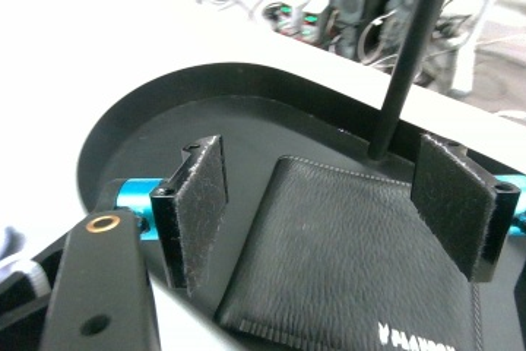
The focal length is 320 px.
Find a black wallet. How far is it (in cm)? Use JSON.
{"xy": [349, 281], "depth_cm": 14.2}
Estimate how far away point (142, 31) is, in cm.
30.1
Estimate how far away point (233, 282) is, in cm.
14.1
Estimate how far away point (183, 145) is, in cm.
20.7
